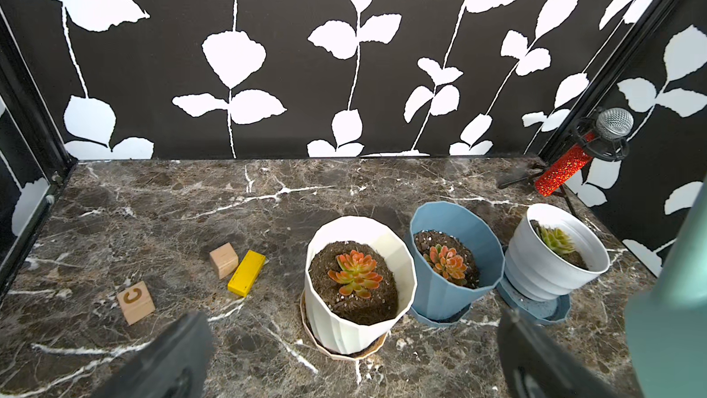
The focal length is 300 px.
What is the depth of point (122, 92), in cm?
50.1
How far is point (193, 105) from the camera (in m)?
0.550
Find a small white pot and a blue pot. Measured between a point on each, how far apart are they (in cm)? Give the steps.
Small white pot: at (537, 272), depth ≈ 47.6 cm
Blue pot: at (442, 298), depth ≈ 39.4 cm
Difference across the image ≈ 17.6 cm
Depth difference = 47.6 - 39.4 = 8.2 cm
Straight-line distance = √(difference across the image² + depth difference²) = √(17.6² + 8.2²) = 19.4 cm
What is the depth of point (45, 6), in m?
0.407
